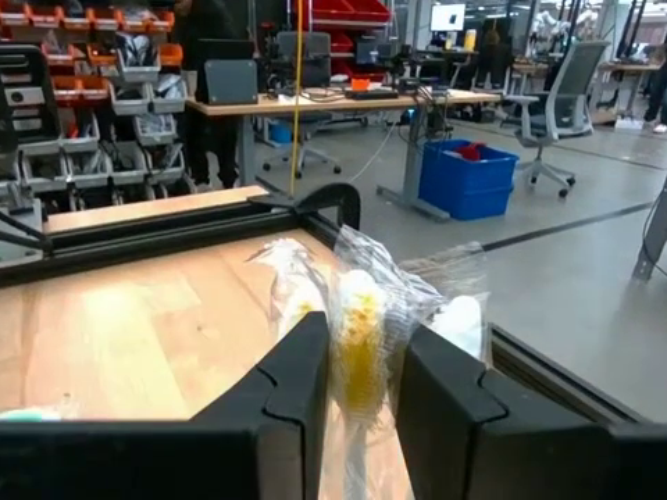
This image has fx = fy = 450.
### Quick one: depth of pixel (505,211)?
Roughly 3.04 m

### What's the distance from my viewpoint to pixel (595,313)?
Roughly 1.96 m

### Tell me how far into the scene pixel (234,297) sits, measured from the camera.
Roughly 0.40 m

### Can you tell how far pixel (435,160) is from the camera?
Roughly 2.90 m

